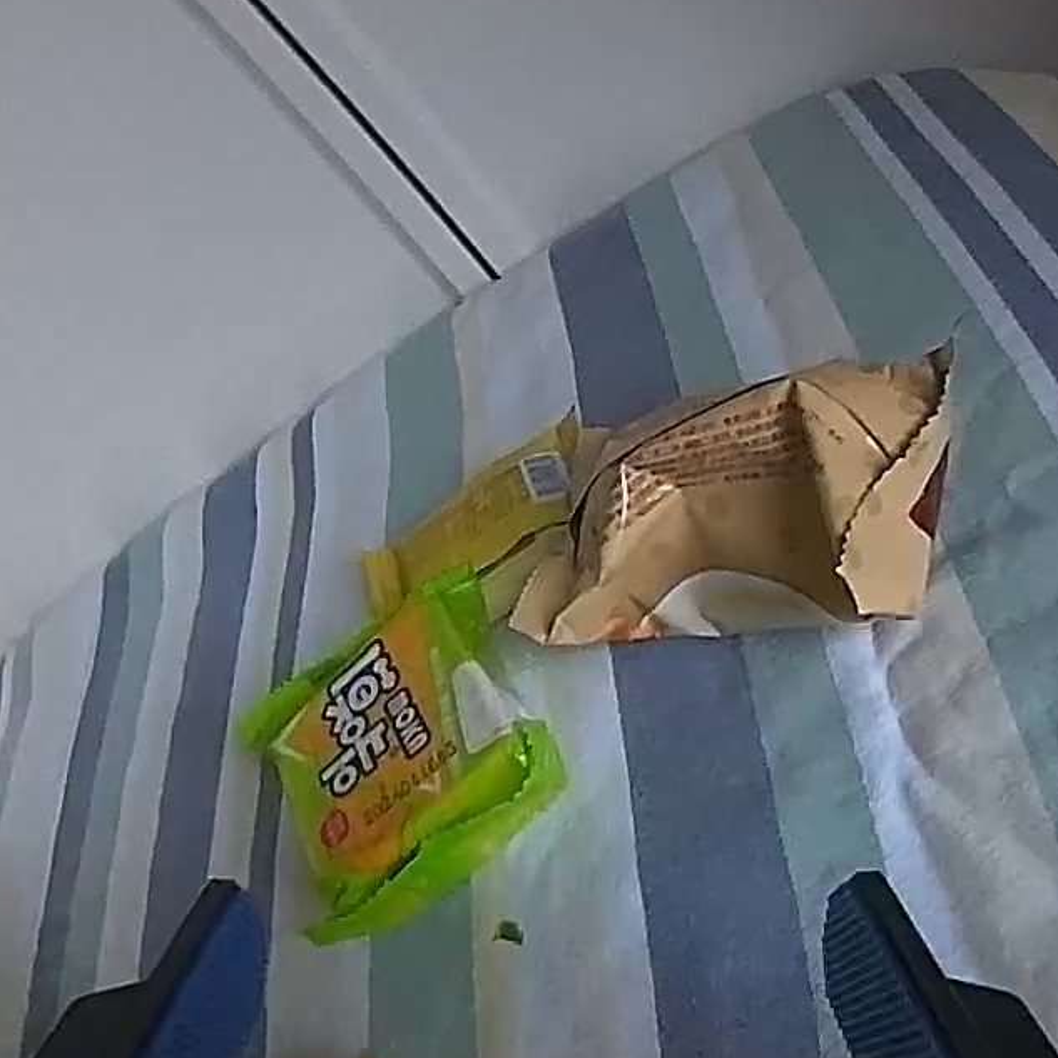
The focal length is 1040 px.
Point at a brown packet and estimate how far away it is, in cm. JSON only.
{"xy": [784, 500], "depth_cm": 20.6}
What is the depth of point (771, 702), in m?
0.213
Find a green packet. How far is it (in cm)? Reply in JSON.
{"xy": [403, 757], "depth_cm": 23.1}
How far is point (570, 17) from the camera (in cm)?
30.9
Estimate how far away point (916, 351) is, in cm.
24.2
